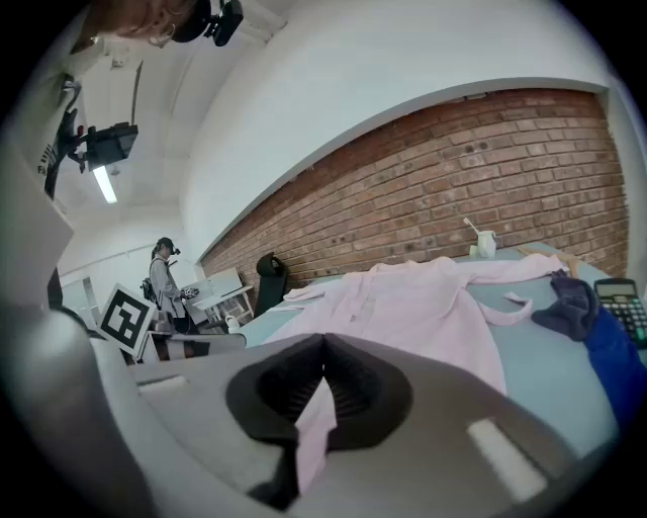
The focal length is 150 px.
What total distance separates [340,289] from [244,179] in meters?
1.10

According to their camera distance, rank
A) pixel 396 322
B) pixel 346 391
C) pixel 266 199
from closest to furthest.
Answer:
1. pixel 346 391
2. pixel 396 322
3. pixel 266 199

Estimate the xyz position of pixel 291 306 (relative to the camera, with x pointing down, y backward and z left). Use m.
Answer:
(0.205, -0.631, 0.143)

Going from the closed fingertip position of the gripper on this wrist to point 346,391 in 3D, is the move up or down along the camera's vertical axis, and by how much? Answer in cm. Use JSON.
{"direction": "down", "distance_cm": 2.9}

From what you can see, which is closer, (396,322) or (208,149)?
(396,322)

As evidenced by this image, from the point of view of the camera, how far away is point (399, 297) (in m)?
0.39

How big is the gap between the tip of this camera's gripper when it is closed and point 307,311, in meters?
0.44

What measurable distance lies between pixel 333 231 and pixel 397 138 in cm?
58.6

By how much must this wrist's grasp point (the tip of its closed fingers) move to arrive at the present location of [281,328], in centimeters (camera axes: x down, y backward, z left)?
(17.0, -34.5, 13.1)

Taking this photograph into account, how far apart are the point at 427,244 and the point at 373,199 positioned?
1.085 ft

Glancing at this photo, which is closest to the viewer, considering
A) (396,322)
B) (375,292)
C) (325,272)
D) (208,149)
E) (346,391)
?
(346,391)

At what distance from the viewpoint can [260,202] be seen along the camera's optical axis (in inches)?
44.28

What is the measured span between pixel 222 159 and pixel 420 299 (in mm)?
1810

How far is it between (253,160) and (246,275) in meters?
1.24

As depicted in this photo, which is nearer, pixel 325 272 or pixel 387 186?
pixel 387 186

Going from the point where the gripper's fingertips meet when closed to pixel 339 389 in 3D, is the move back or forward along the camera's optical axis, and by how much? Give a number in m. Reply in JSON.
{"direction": "back", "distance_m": 0.023}

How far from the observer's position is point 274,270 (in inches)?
38.55

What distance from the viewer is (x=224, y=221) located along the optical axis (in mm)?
1375

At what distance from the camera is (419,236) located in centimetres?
63.4

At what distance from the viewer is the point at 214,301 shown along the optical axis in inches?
53.87

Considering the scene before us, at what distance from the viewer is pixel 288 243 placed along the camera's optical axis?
43.94 inches

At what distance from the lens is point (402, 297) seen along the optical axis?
1.254 ft

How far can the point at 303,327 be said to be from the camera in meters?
0.42

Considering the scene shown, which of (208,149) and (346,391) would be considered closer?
(346,391)

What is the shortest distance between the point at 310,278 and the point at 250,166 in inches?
36.97

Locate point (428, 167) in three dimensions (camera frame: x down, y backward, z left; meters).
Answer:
(-0.394, -0.531, -0.447)

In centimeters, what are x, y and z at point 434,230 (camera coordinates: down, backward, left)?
(-12.5, -58.9, -48.4)
